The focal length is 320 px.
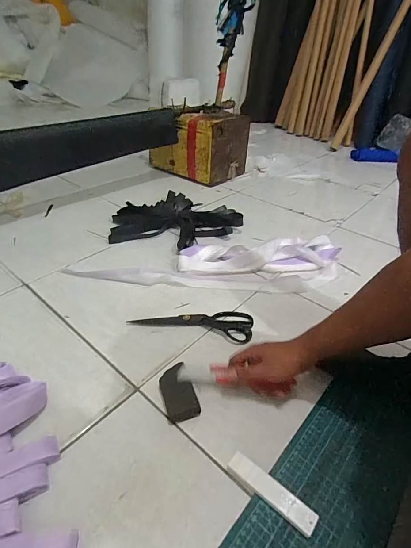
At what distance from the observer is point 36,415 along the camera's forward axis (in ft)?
1.550

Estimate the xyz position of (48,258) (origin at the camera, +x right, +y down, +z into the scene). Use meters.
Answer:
(-0.389, -0.041, 0.807)

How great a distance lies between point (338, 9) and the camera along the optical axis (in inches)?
75.30

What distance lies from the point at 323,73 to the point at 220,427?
2390 mm

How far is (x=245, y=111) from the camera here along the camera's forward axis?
87.81 inches

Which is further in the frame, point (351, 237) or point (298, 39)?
point (298, 39)

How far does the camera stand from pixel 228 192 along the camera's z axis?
119.6cm

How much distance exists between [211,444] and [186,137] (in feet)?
3.388

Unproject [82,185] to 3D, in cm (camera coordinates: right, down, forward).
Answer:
(-44.9, -32.5, 118.6)

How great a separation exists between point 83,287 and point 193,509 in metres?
0.477

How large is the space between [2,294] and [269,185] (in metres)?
1.021

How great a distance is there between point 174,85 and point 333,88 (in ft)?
3.664

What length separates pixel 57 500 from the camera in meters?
0.388

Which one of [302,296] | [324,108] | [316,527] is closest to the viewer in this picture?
[316,527]

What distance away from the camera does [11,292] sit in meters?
0.688

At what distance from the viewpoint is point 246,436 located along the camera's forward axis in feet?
1.552

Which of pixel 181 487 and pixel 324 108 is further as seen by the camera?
pixel 324 108

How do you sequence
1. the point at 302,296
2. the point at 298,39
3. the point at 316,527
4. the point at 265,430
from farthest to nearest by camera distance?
the point at 298,39, the point at 302,296, the point at 265,430, the point at 316,527

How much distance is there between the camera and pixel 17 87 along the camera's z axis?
2249 mm

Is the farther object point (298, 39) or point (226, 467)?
point (298, 39)

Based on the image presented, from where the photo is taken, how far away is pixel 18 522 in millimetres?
362

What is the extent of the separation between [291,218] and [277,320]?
0.489m

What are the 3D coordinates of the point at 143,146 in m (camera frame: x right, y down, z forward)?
(-0.215, -0.444, 1.117)
